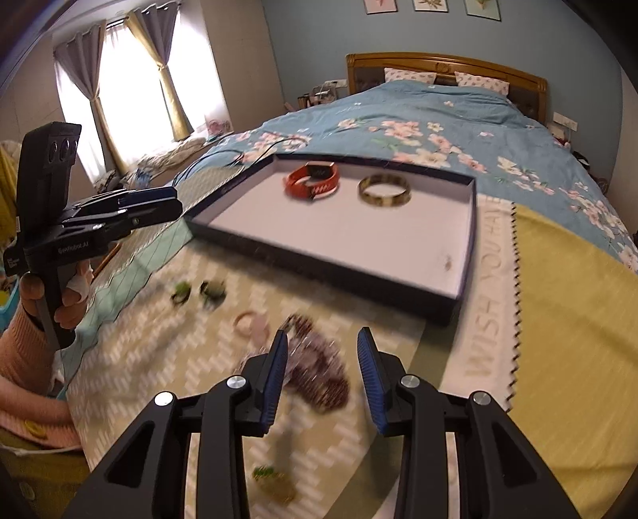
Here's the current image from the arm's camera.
farthest of the point at (x=333, y=67) and the point at (x=359, y=208)	The point at (x=333, y=67)
est. distance the point at (x=371, y=151) to the point at (x=222, y=141)	88 cm
distance the point at (x=343, y=137) to the point at (x=359, y=208)	44 cm
the point at (x=343, y=137) depth estimate	58 cm
farther of the point at (x=236, y=267) and the point at (x=216, y=338)	The point at (x=236, y=267)
the point at (x=222, y=141) camera distance	101 cm
